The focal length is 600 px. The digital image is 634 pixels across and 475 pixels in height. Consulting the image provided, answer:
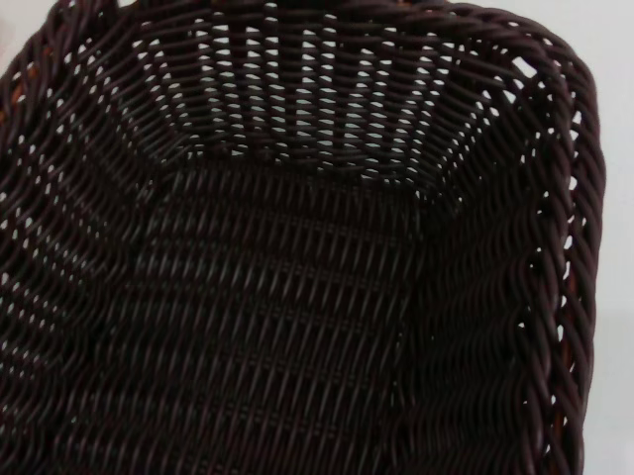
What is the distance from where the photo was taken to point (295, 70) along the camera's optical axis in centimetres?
26.4

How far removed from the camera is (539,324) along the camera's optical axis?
0.601 feet

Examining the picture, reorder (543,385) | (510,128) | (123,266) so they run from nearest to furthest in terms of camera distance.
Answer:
(543,385)
(510,128)
(123,266)

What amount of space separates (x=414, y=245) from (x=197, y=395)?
0.126 meters

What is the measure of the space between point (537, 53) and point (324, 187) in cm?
13.1

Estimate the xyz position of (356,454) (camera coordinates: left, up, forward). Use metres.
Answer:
(-0.014, -0.094, 0.262)

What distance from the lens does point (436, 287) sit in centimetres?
27.3

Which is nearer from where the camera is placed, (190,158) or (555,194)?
(555,194)

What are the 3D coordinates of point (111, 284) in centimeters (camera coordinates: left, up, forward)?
(10.2, -2.2, 28.9)

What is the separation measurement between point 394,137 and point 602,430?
6.32 inches

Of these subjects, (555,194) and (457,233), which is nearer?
(555,194)

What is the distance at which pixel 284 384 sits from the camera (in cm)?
27.6

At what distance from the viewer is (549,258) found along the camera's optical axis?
19.2 centimetres

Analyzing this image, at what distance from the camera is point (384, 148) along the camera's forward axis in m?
0.295

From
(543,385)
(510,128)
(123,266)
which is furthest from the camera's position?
(123,266)

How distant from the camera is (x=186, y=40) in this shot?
0.846ft

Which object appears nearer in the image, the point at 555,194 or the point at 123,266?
the point at 555,194

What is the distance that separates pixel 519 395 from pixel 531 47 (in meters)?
0.125

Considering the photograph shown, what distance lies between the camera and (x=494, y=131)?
244mm

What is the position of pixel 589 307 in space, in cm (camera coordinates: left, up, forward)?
(-8.0, -2.1, 18.2)

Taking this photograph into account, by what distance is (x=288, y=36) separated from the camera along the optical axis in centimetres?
24.9

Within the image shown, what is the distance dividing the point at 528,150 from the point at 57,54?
176 mm

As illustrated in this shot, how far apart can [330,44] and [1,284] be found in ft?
0.518
